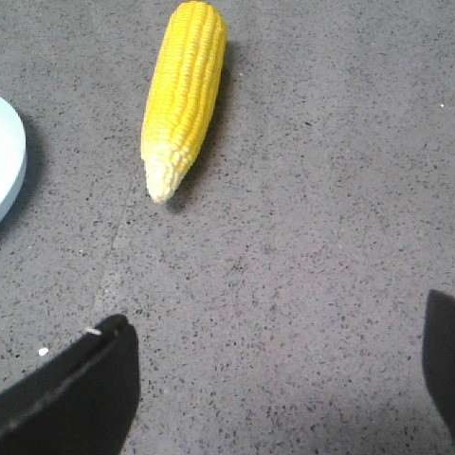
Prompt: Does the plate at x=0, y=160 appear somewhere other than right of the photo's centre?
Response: Yes

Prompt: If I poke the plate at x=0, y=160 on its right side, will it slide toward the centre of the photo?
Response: No

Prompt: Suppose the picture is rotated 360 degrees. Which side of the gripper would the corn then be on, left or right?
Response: Left

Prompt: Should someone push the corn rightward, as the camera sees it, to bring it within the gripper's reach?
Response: Yes

